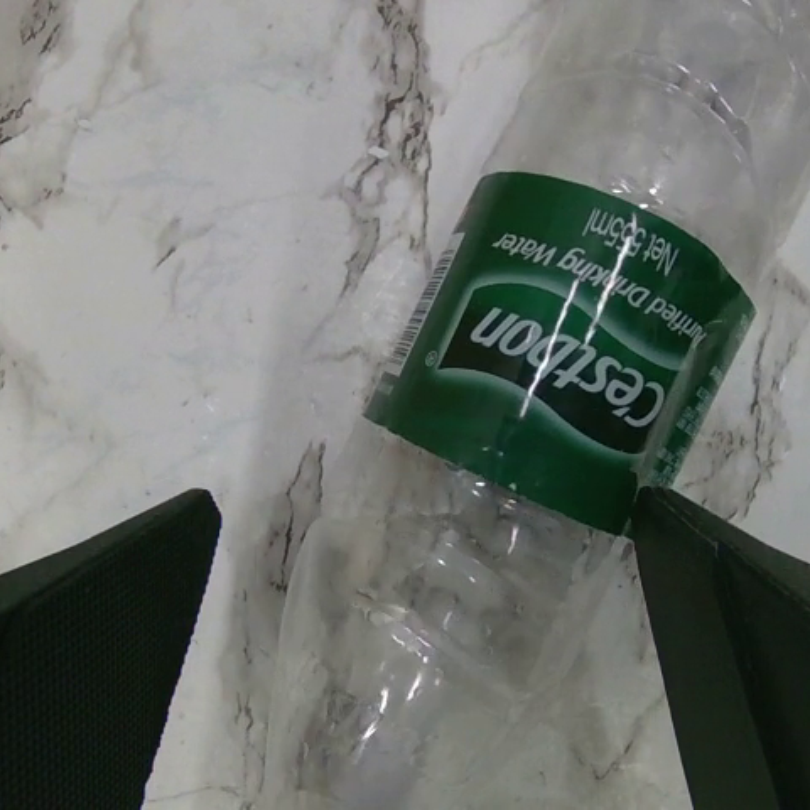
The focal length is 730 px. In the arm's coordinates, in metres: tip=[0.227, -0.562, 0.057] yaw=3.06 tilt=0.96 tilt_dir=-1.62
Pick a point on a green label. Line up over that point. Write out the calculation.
Green label: at (584, 313)
Spot straight below the gripper: (434, 499)
Offset right in the image: about 0.029 m
Offset up in the image: about 0.034 m
Image right, in the arm's axes = (cos(yaw), sin(yaw)) = (cos(3.06), sin(3.06)) = (-0.997, 0.082)
Image up, in the arm's axes = (-sin(yaw), cos(yaw)) = (-0.082, -0.997)
Move = offset right * image right + offset up * image up = 0.029 * (-0.997, 0.082) + 0.034 * (-0.082, -0.997) = (-0.032, -0.032) m
Target = tip + move = (0.227, -0.562) + (-0.032, -0.032) = (0.195, -0.594) m
Length of the move = sqrt((-0.032)^2 + (-0.032)^2) = 0.045 m
Already lined up (within 0.02 m)? 0.045 >= 0.02, so no
